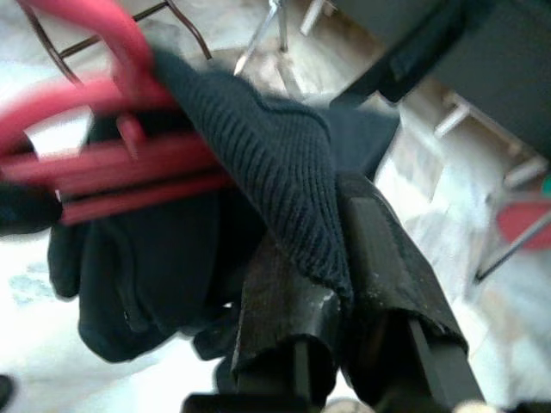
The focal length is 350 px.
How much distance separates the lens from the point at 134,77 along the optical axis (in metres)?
0.08

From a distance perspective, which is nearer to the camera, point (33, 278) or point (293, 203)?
point (293, 203)

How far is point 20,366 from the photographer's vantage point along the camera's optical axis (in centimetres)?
69.6

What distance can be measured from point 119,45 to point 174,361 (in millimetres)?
833

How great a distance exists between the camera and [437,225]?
3.776ft

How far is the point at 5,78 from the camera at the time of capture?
0.90m

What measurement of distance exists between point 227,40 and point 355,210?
1281 mm

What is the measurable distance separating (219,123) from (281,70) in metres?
1.25

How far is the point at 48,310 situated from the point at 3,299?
0.298ft

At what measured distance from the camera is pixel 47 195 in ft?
0.34

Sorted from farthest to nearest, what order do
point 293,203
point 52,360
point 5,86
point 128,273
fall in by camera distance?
point 5,86 > point 52,360 > point 128,273 > point 293,203

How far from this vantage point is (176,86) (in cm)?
7.4

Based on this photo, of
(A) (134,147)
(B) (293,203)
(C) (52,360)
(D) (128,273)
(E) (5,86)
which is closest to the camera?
(B) (293,203)

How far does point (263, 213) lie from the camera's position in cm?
6.1

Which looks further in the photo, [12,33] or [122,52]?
[12,33]

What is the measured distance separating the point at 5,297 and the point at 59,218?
82.9 cm

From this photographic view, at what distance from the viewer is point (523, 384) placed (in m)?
1.00

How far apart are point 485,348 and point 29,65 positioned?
150.7cm

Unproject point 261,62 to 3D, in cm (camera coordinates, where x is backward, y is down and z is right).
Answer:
(-121.1, -49.0, -5.0)

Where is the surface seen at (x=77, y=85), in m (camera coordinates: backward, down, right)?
(-0.076, -0.026, -0.044)

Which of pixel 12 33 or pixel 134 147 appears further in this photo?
pixel 12 33

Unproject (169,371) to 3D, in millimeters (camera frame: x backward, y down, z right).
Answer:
(-769, 375, -237)

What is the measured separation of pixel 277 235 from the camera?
0.06 metres
